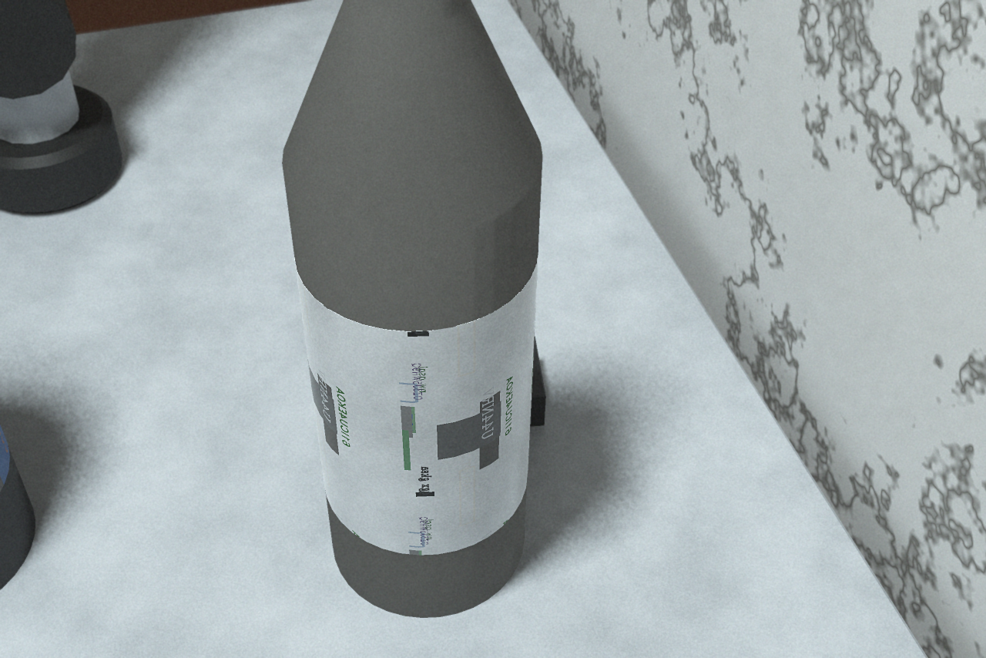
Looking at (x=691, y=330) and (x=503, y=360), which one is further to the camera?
(x=691, y=330)

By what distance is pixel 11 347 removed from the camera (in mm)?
566

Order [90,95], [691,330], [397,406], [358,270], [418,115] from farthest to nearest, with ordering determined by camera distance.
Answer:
[90,95], [691,330], [397,406], [358,270], [418,115]

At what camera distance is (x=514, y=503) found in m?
0.447

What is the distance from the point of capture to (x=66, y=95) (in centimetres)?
62.0

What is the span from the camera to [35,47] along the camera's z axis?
57.7 cm

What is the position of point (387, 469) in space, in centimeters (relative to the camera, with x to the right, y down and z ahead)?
(-3.4, 4.6, 40.7)

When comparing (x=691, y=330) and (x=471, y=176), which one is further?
(x=691, y=330)

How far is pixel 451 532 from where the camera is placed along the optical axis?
431mm

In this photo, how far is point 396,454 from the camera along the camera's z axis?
1.315ft

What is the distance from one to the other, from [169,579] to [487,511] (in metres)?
0.134

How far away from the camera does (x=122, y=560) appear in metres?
0.483

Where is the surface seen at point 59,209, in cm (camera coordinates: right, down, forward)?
(-22.0, -6.1, 63.1)

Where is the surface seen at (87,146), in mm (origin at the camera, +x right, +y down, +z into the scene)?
(-203, -91, 623)

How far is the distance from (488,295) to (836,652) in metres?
0.205

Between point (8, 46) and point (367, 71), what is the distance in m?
0.320

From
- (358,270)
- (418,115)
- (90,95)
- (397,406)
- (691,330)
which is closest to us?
(418,115)

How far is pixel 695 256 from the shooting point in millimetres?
629

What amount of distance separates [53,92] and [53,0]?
5.5cm

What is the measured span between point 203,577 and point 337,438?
0.349 feet

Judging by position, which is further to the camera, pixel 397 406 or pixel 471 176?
pixel 397 406

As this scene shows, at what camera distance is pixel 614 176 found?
0.663m

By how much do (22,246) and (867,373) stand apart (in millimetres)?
406
